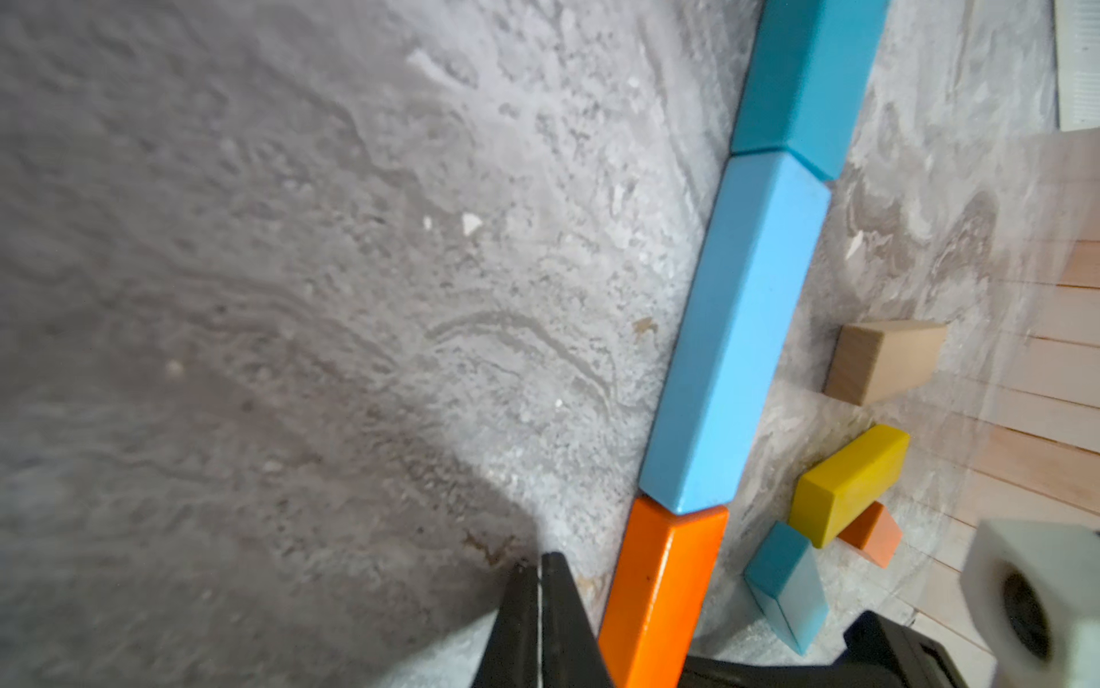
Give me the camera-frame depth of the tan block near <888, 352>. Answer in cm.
Approximately 15.5 centimetres

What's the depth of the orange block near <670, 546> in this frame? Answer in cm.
Approximately 10.1 centimetres

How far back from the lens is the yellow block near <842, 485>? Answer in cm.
Approximately 17.0 centimetres

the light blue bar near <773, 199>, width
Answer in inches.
Approximately 1.1 inches

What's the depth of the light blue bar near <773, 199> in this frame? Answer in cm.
Approximately 8.8 centimetres

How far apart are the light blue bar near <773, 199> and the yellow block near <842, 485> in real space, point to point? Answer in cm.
Approximately 14.5 centimetres

